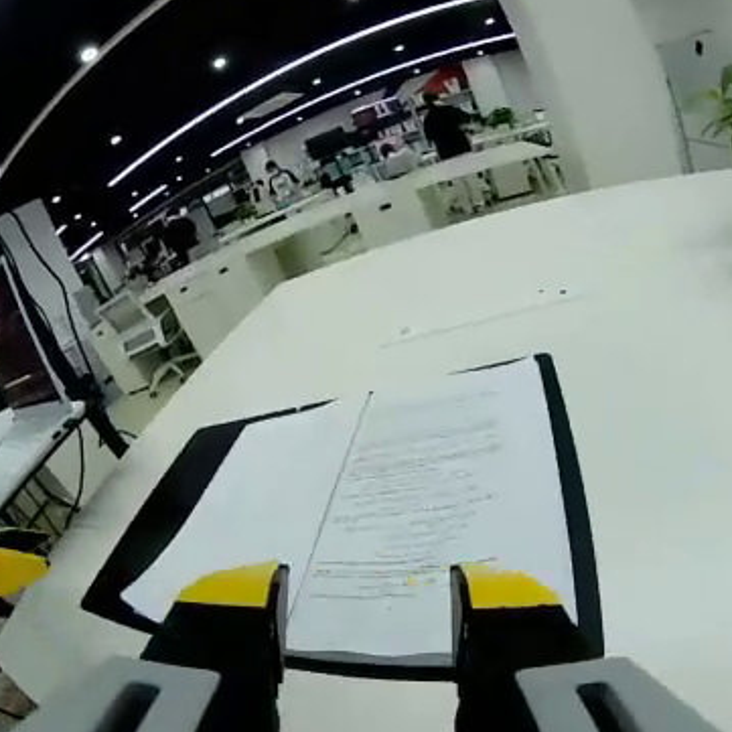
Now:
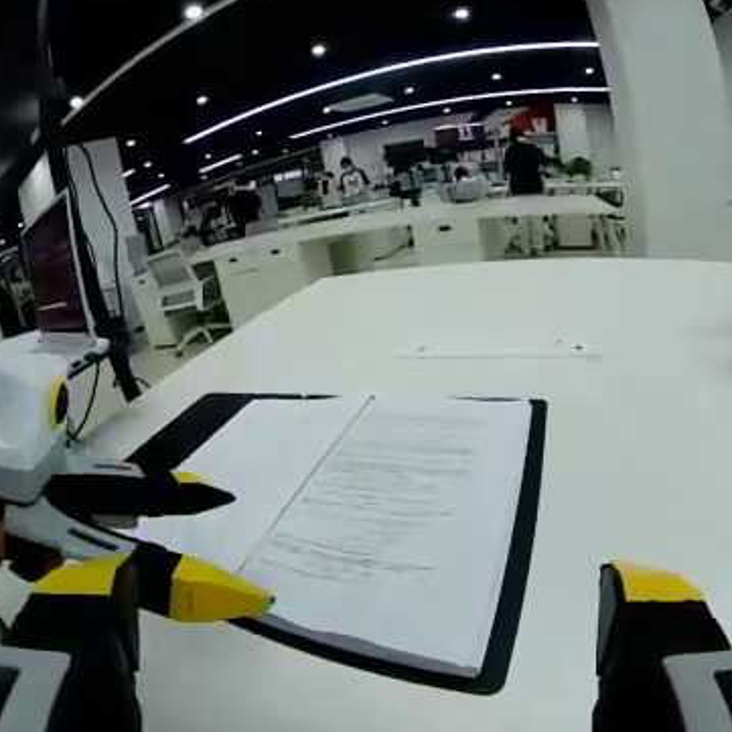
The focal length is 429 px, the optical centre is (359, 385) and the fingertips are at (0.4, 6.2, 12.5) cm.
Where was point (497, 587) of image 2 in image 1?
[568, 559]
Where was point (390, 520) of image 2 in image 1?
[433, 517]
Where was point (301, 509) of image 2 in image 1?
[336, 530]
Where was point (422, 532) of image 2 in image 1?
[472, 522]
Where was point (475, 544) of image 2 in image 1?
[530, 520]
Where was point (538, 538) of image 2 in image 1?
[589, 496]
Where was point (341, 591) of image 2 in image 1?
[405, 606]
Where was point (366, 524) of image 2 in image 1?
[409, 528]
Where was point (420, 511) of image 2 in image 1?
[462, 501]
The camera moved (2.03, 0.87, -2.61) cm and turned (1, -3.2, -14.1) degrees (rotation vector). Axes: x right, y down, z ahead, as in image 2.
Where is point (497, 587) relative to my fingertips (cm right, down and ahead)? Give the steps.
In image 1: (568, 559)
Lens distortion: too large to triangulate
Depth by eye ~ 23.8 cm
Right of the camera ~ 8.7 cm
Down from the camera ~ 12.7 cm
Offset = (right, down, depth) - fingertips = (8.7, 12.7, 23.8) - (0.4, 6.2, 12.5) = (8.3, 6.5, 11.3) cm
Between the fingers? no
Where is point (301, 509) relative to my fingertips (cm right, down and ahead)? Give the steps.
In image 1: (336, 530)
Lens distortion: small
Without the rotation = (336, 530) rotated by (-1, 3.2, 14.1) degrees = (324, 531)
Shift in x = 324 - 301 = 23 px
Pixels from centre = 324 - 359 = -35 px
Depth = (focal length * move right - pixels from centre * move ahead) / shift = (429 * 2.03 - (-35) * (-2.61)) / 23 = (870.87 - 91.35) / 23 = 779.52 / 23 = 33.9 cm
Right of the camera ~ -4.8 cm
Down from the camera ~ 10.2 cm
Offset = (right, down, depth) - fingertips = (-4.8, 10.2, 33.9) - (0.4, 6.2, 12.5) = (-5.2, 4.0, 21.4) cm
Between the fingers? no
